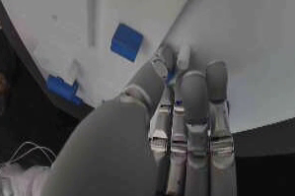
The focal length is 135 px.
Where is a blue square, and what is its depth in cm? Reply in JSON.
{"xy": [125, 41], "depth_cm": 9.1}
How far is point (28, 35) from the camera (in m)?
0.153
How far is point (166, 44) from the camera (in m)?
0.107
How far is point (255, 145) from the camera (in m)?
0.185
